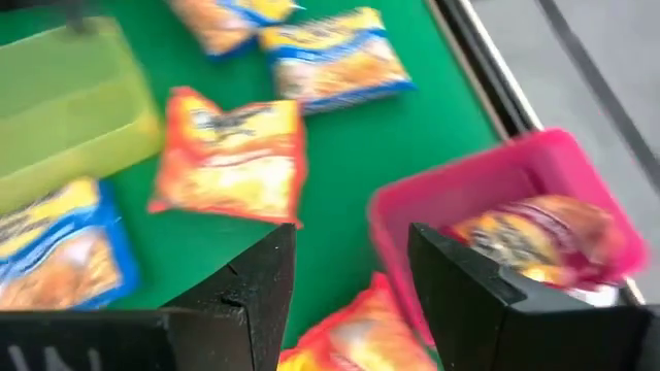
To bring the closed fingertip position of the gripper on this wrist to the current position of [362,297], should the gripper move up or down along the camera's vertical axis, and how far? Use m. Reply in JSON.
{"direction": "down", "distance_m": 0.075}

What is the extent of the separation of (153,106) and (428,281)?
1.144 ft

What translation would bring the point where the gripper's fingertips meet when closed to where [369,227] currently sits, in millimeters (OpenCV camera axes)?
(29, 23, 206)

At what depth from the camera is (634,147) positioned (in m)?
1.28

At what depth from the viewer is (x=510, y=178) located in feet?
1.08

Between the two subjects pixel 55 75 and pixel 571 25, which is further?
pixel 571 25

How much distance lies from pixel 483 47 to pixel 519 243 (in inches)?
9.24

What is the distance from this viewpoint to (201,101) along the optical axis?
305 millimetres

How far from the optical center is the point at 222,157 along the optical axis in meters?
0.29

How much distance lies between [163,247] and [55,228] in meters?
0.08

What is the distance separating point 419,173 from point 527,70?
1.36 m

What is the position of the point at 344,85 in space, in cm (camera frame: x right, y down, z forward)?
(1.7, -9.6, 32.9)

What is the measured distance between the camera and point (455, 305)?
0.248 ft

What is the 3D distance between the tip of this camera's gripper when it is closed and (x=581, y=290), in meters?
0.18

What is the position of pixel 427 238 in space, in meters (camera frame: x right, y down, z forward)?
(0.027, 0.015, 0.091)

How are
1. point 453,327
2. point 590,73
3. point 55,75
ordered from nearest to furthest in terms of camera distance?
point 453,327, point 55,75, point 590,73

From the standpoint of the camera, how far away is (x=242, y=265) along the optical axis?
75 millimetres

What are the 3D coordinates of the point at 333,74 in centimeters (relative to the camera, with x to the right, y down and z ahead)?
(0.6, -10.7, 33.3)

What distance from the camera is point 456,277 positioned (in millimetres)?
75

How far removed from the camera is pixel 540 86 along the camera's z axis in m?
1.36

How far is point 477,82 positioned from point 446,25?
0.277 ft

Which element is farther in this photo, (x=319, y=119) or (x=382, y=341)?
(x=319, y=119)

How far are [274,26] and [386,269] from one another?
10.93 inches

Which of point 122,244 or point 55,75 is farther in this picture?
point 55,75

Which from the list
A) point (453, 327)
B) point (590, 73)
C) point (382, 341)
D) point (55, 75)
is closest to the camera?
point (453, 327)

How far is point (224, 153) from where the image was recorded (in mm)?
289

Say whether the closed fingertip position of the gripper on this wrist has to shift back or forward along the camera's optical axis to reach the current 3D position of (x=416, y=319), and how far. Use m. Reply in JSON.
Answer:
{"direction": "forward", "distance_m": 0.138}
